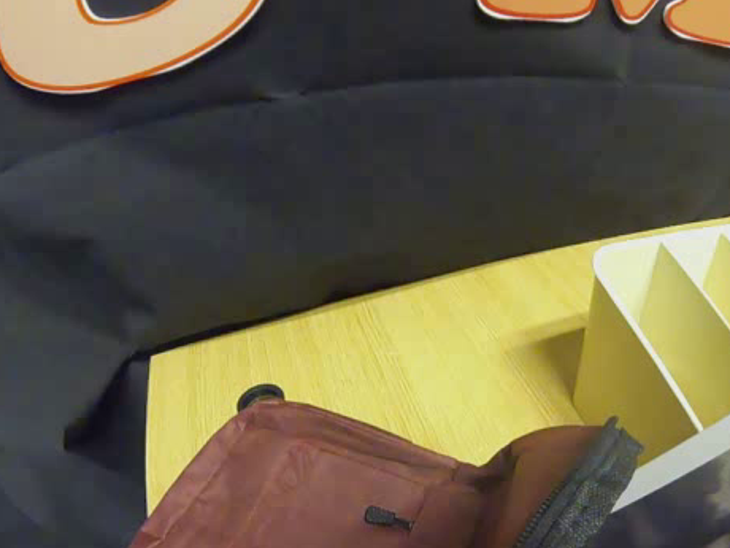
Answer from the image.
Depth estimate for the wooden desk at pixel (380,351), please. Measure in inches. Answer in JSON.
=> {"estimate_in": 23.8}
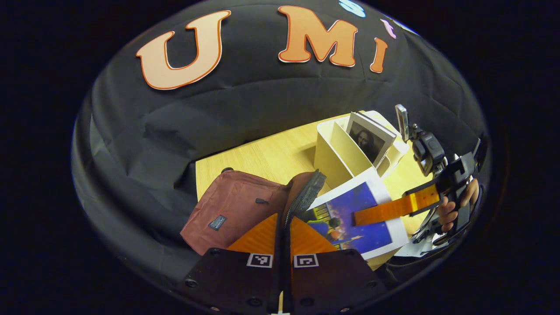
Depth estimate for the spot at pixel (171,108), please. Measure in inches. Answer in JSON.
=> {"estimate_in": 13.3}
